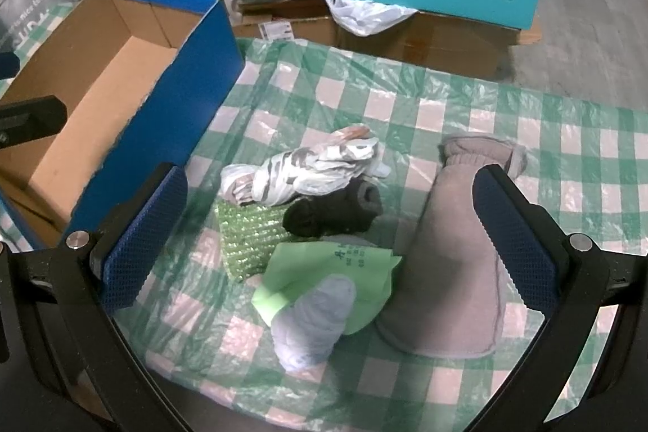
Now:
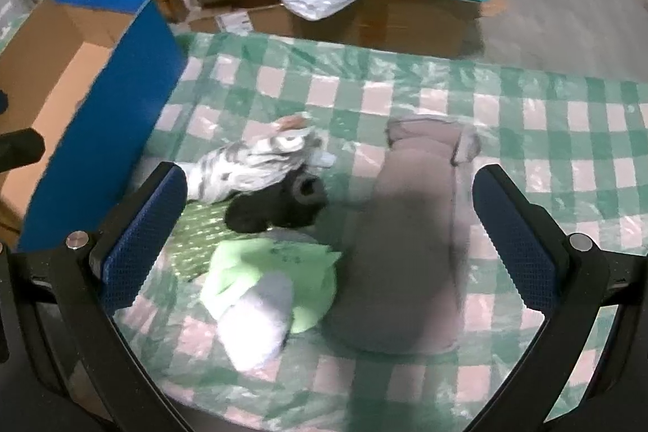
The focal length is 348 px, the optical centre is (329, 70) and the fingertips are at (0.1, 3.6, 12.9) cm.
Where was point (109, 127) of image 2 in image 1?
[166, 125]
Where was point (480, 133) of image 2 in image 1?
[526, 153]
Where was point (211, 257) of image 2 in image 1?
[267, 259]
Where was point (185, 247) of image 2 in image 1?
[240, 248]
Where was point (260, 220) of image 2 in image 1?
[320, 224]
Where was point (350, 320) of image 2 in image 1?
[398, 324]
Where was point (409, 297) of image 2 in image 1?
[455, 303]
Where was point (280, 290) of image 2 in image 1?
[338, 293]
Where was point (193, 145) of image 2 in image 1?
[251, 149]
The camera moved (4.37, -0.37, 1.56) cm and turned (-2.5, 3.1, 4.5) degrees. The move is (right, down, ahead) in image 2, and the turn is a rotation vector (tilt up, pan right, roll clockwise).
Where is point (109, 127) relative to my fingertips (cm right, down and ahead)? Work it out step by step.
In image 1: (166, 125)
Lens distortion: too large to triangulate
Depth by eye ≈ 27.7 cm
Right of the camera ≈ -20.7 cm
Down from the camera ≈ 5.4 cm
From the fingertips = (right, down, depth) - fingertips = (-20.7, 5.4, 27.7) - (0.1, 3.6, 12.9) = (-20.8, 1.8, 14.8) cm
Between the fingers? no
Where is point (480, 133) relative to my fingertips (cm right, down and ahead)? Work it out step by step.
In image 1: (526, 153)
Lens distortion: too large to triangulate
Depth by eye ≈ 32.9 cm
Right of the camera ≈ 15.4 cm
Down from the camera ≈ 6.5 cm
From the fingertips = (right, down, depth) - fingertips = (15.4, 6.5, 32.9) - (0.1, 3.6, 12.9) = (15.3, 2.9, 20.0) cm
Between the fingers? no
